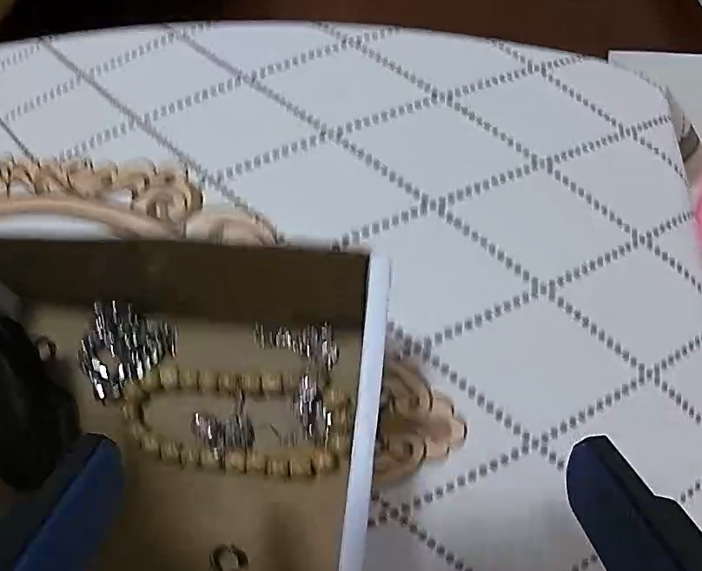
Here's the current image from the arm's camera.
What's the depth of point (541,521) in this frame, in inches?
7.6
what is distance of point (386,114) to the camera
I need it in inches.
10.5
Checking: how far is point (298,497) from my camera right now, in inches?
7.8
Can you tell how far point (10,207) is from the camera, in inches?
9.9
In terms of distance to the camera, which is greater: point (166,351) or point (7,463)?
point (166,351)
Camera-to-point (216,459) range, in inches?
7.8
How far is point (7,463) located from point (166,351), in inches?
3.3
